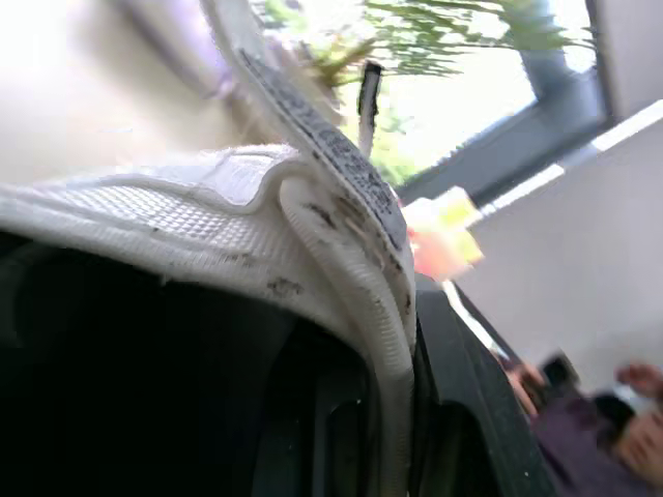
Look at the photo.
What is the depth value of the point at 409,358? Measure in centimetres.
The camera is 6.1 centimetres from the point at 409,358.
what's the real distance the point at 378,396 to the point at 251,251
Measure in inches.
About 1.1 inches.
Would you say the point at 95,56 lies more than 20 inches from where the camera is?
No.
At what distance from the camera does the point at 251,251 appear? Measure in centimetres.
It's 5.9 centimetres away.
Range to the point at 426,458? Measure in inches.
Roughly 2.4 inches.
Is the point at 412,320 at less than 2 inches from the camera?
No.
